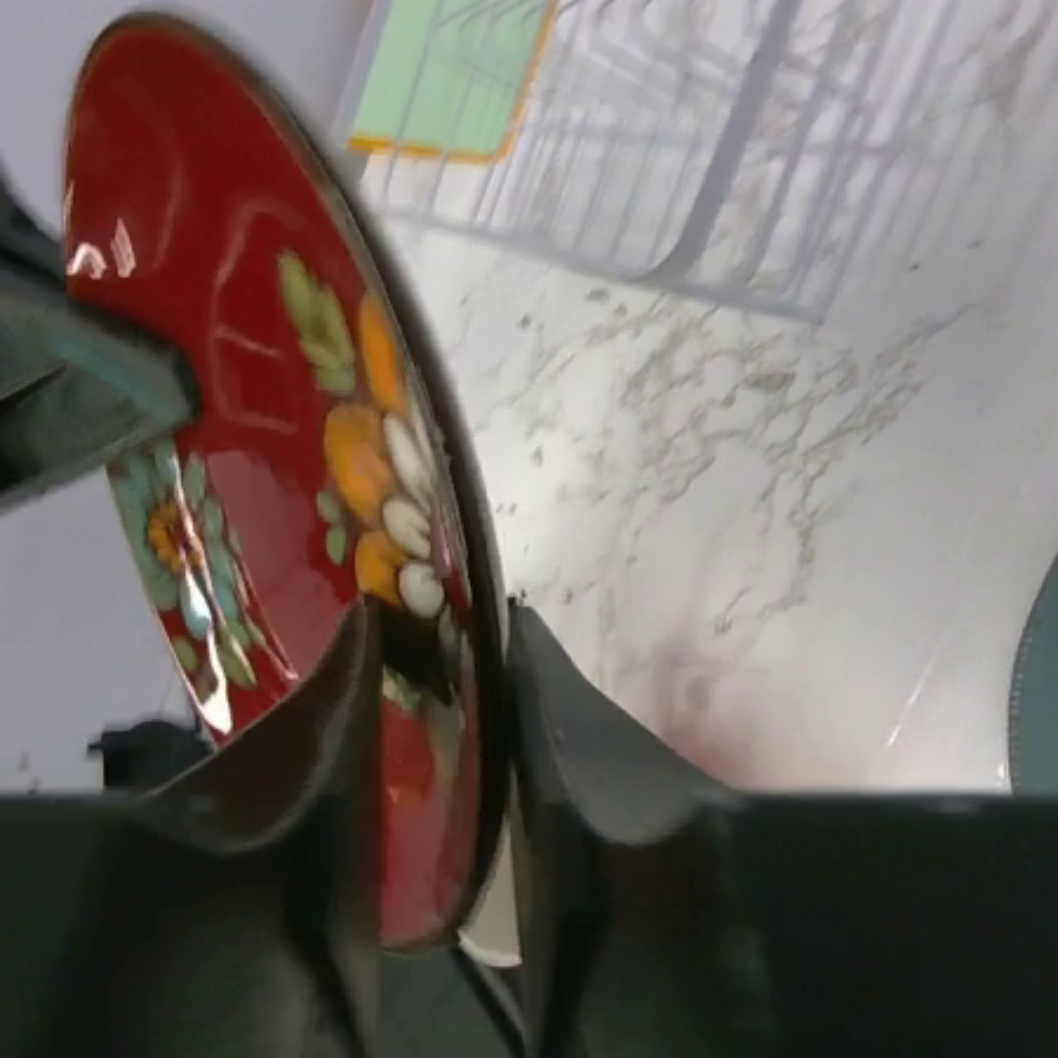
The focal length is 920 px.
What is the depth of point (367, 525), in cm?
13.8
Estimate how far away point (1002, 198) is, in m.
0.320
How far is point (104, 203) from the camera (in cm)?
17.9
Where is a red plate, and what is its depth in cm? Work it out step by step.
Position in the image: (323, 483)
Opposite edges: (140, 14), (447, 935)
Apparent size = √((447 − 140)² + (935 − 14)²) = 971 px
Physical size ≈ 14.4 cm
Distance = focal length × physical size / apparent size = 920 × 14.4 / 971 = 13.6 cm
